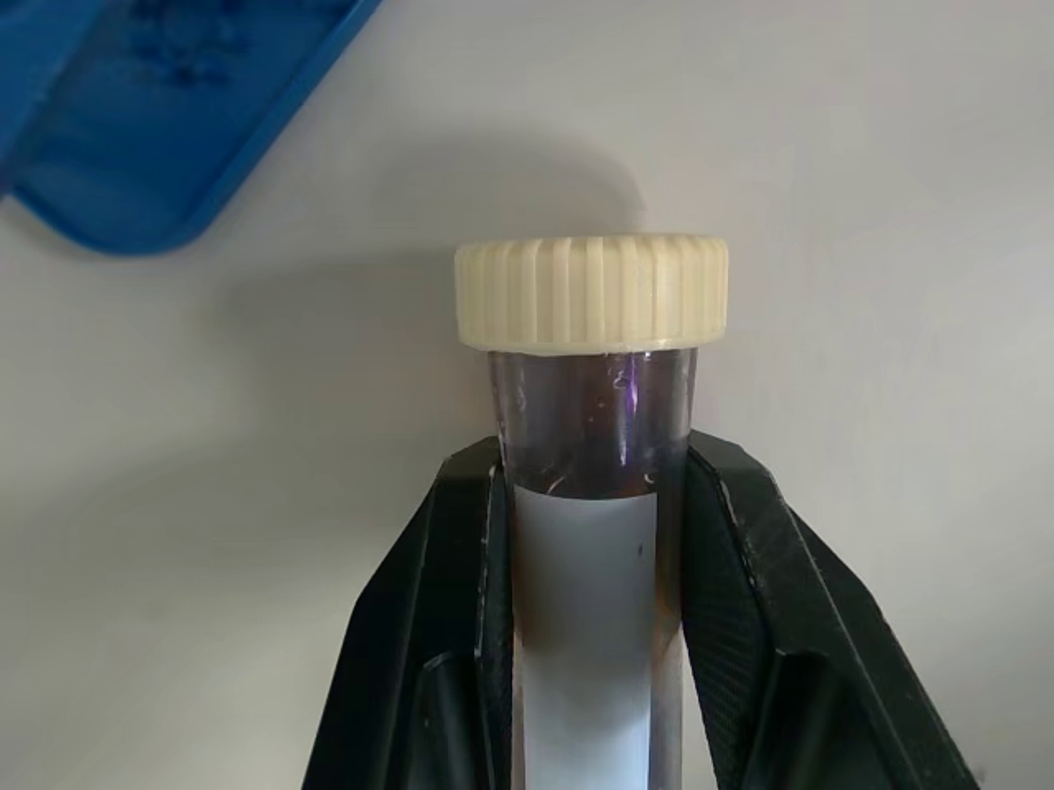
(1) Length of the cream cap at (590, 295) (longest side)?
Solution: About 33 millimeters
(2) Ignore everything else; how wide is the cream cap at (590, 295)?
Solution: About 13 millimeters
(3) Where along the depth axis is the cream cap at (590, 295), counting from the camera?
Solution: About 72 millimeters
